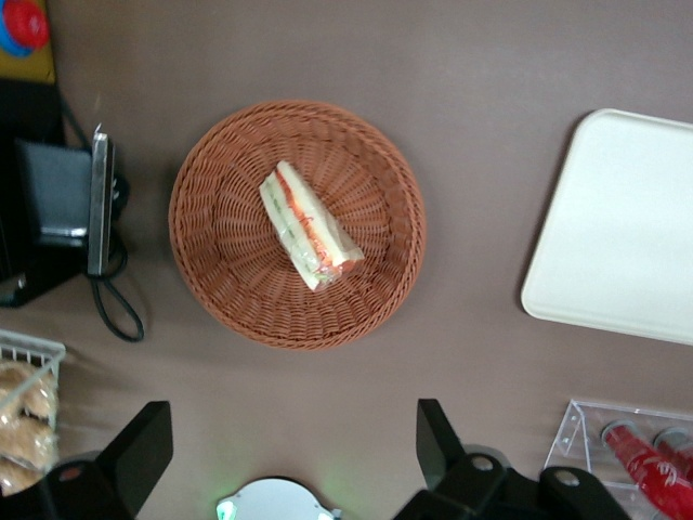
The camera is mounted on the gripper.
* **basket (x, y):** [218, 271]
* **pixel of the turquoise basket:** not in frame
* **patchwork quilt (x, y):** not in frame
